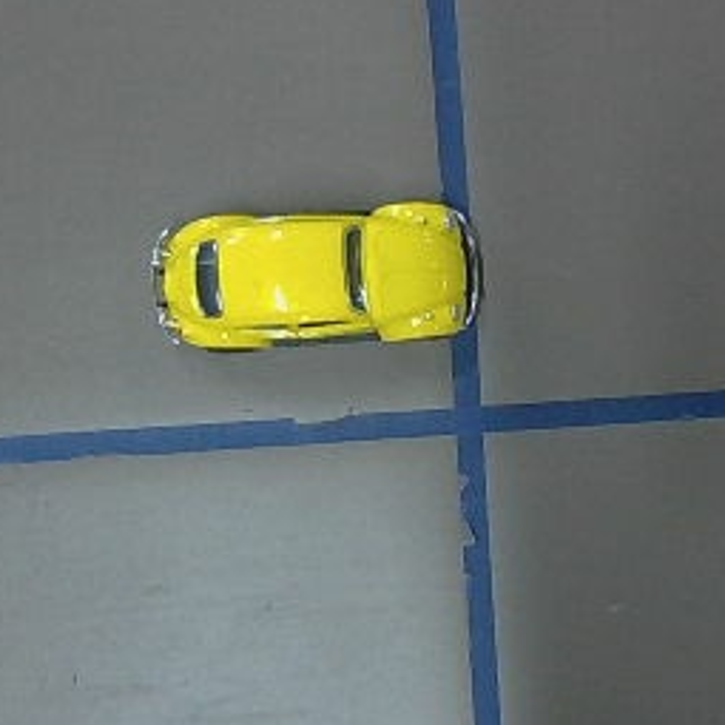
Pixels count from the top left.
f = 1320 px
(1) how long the car at (319, 277) in real life
I need it in cm. Reply in plain English.
Solution: The actual length of the car at (319, 277) is close to 11.1 cm.
(2) Looking at this photo, what's the depth of the car at (319, 277), in cm? Reply in plain English.
Solution: As far as I can tell, the car at (319, 277) is 44.3 cm from the camera.
(3) What's the car at (319, 277)'s width, in cm? Reply in plain English.
Solution: In reality, the car at (319, 277) is 4.3 cm wide.
